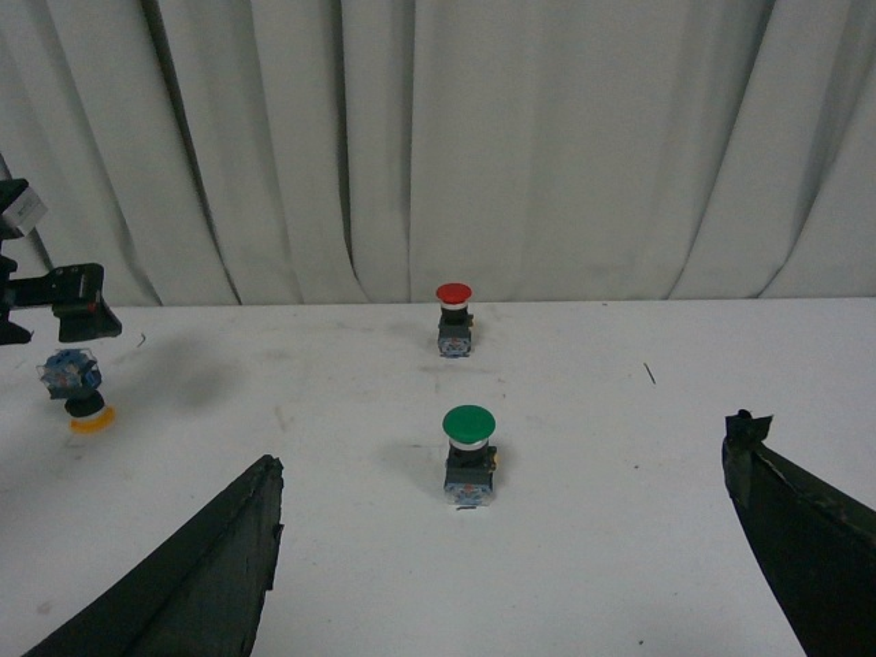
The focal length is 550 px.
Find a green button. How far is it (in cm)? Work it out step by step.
Location: (470, 424)
Edge pixels: (442, 424), (494, 424)
Size in pixels = 494 - 442 = 52 px
Actual size ≈ 3.7 cm
Distance from the camera = focal length * actual size / size in pixels = 550 * 3.7 / 52 = 39.1 cm
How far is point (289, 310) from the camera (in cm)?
71.1
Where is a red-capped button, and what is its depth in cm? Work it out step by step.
Location: (452, 293)
Edge pixels: (437, 293), (471, 293)
Size in pixels = 471 - 437 = 34 px
Actual size ≈ 3.6 cm
Distance from the camera = focal length * actual size / size in pixels = 550 * 3.6 / 34 = 58.2 cm
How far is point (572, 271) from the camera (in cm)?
68.0
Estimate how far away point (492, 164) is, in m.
0.601
